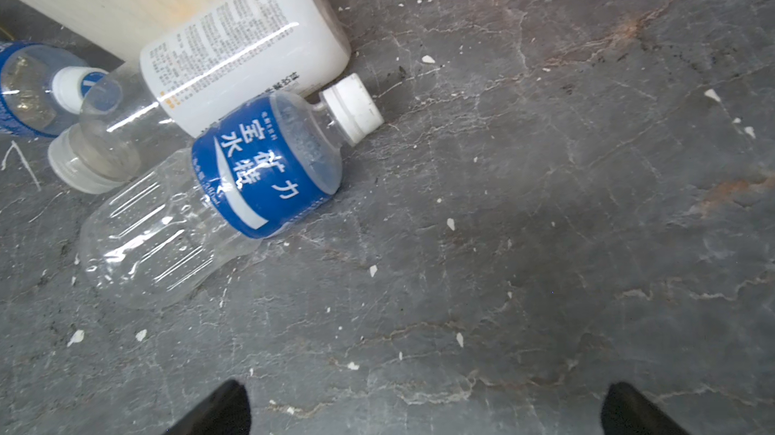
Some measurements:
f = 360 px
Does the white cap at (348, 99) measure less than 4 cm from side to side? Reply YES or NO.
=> YES
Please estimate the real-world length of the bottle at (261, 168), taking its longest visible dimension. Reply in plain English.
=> Around 16 cm long.
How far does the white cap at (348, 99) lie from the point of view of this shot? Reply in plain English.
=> It's roughly 19 cm from the lens.
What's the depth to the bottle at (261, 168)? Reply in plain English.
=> Around 17 cm.
